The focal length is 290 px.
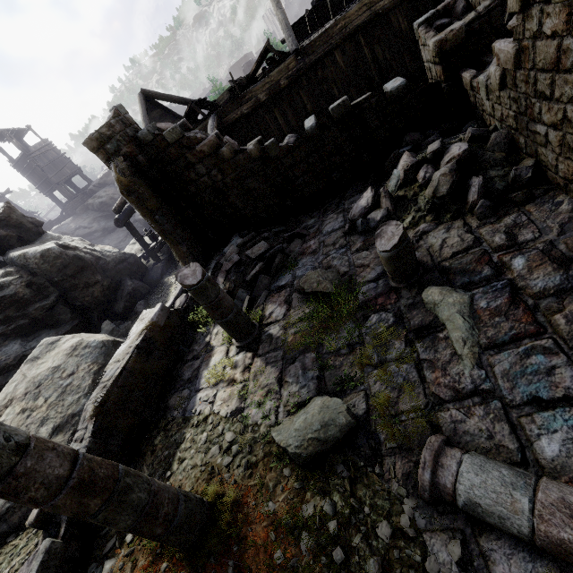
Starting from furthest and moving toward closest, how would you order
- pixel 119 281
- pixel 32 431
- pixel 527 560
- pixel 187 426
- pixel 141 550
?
1. pixel 119 281
2. pixel 32 431
3. pixel 187 426
4. pixel 141 550
5. pixel 527 560

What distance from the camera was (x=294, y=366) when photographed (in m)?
5.64

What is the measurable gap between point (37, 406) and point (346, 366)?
8.20 meters

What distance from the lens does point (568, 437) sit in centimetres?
293

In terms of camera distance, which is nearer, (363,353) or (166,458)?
(363,353)

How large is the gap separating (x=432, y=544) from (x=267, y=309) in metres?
5.31

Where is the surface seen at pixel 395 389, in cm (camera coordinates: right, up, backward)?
(161, -152, -425)

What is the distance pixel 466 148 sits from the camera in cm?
608

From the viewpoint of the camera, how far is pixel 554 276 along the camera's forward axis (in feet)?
13.4

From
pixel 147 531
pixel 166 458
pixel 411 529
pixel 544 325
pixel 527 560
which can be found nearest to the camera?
pixel 527 560

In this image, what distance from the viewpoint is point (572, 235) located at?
4324mm

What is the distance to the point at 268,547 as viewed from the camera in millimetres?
3662

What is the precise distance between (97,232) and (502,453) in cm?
3254

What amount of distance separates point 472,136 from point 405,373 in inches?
223

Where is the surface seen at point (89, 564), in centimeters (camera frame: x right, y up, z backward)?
(-326, -461, -475)

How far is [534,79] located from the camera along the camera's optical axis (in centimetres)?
449

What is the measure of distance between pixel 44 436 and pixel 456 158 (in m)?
11.5

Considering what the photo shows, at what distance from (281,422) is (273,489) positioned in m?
1.00

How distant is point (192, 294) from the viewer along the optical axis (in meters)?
5.93

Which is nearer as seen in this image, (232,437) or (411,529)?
(411,529)

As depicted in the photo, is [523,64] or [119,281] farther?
[119,281]

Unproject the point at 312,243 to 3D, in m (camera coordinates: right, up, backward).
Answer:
(0.78, 1.28, -8.46)

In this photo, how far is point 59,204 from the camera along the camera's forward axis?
3419 cm
